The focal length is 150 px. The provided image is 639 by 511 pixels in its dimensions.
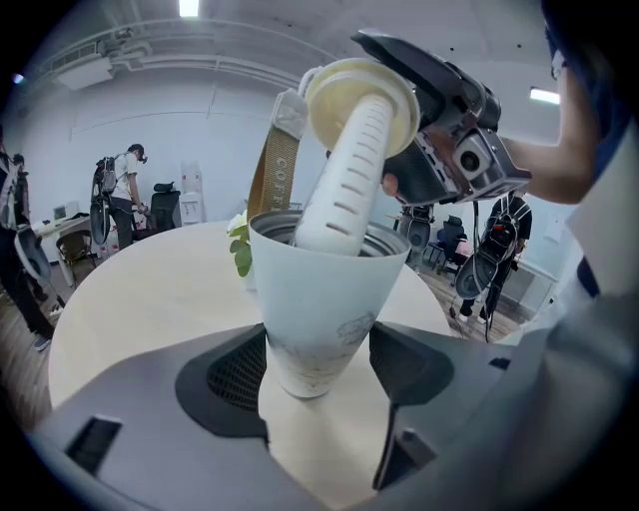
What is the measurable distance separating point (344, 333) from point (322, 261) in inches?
1.66

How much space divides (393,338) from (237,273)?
34.0 cm

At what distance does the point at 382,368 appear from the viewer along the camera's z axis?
0.225ft

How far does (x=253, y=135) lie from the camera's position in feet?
6.192

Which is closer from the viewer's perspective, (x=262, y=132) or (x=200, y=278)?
(x=200, y=278)

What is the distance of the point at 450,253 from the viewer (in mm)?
2304

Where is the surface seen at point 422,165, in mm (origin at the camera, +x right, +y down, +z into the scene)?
(101, -86, 118)

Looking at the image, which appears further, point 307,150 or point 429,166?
point 307,150

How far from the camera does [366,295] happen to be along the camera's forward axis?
0.180ft

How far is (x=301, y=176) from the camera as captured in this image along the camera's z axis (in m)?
2.614

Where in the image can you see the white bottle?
[324, 309]

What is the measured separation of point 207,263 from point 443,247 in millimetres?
3542

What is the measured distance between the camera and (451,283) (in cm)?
213.3

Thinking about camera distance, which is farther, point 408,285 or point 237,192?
point 237,192

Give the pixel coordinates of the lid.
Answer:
[360, 101]

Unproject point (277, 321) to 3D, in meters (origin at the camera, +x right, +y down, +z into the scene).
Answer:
(-0.020, 0.033, 0.067)

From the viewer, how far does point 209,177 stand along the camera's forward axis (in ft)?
5.843

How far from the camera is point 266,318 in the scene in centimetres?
7.5

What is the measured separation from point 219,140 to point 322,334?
2.742 meters
